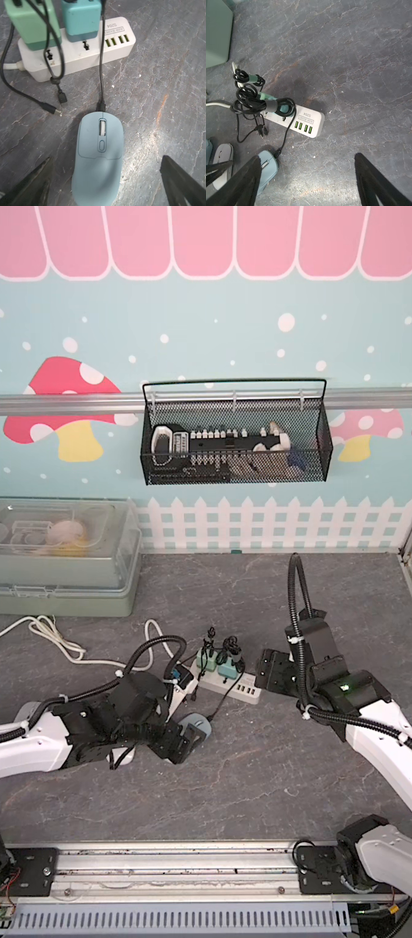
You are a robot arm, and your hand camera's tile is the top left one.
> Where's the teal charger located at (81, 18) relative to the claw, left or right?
left
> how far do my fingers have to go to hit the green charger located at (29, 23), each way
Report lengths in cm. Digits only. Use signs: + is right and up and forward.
-7.4, 10.0, 6.7
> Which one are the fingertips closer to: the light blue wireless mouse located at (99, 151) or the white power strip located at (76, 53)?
light blue wireless mouse
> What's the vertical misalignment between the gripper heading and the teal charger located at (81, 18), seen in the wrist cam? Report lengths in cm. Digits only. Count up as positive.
10.6
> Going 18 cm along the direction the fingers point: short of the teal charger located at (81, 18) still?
No
